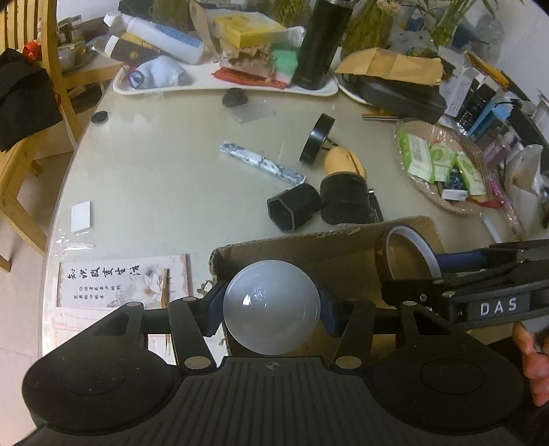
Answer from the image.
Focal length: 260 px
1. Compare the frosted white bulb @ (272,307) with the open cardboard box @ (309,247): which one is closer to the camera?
the frosted white bulb
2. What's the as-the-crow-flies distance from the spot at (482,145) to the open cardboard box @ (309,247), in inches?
approx. 23.9 in
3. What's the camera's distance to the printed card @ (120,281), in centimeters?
approx. 22.3 cm
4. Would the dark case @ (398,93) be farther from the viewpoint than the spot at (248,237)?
yes
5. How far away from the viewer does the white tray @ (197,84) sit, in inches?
approx. 15.1 in
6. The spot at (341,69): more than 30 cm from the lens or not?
yes
